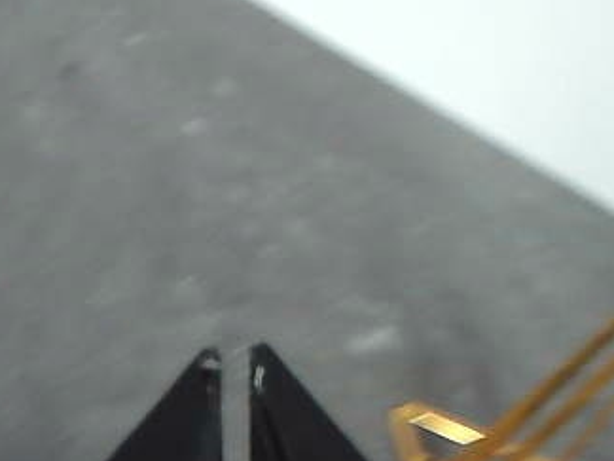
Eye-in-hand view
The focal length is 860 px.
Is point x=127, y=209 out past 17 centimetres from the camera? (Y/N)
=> Y
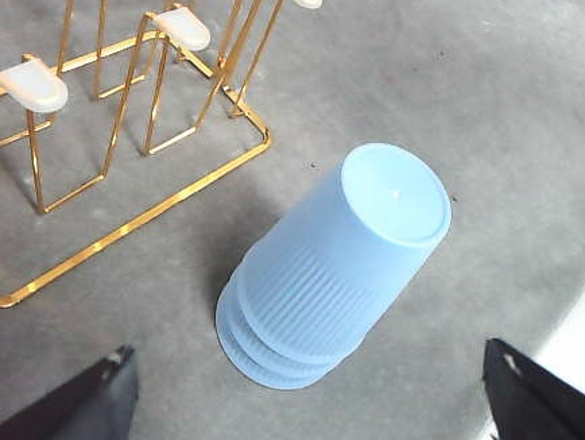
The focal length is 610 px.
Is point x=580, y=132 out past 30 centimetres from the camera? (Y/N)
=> Y
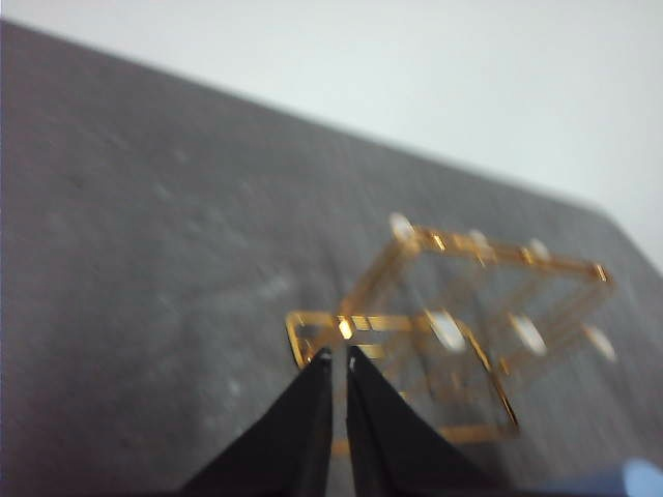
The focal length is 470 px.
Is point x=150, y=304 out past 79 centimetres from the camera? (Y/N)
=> N
